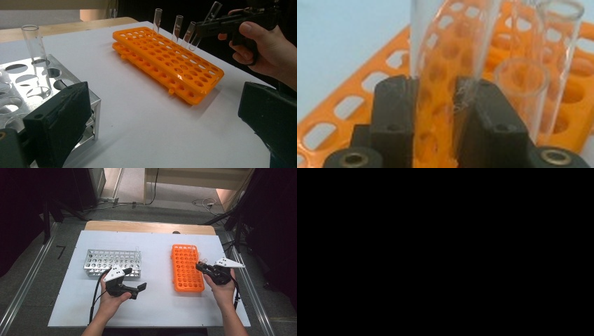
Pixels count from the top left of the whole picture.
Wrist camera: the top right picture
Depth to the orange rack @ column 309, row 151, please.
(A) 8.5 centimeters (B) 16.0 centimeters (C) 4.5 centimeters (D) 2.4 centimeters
B

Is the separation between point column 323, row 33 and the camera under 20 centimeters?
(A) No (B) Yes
A

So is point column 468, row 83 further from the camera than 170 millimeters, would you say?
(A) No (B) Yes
A

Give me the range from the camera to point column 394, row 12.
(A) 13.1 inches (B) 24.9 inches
A

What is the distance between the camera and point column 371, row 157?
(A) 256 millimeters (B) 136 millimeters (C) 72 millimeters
C

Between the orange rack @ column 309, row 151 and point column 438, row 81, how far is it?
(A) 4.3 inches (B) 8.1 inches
A

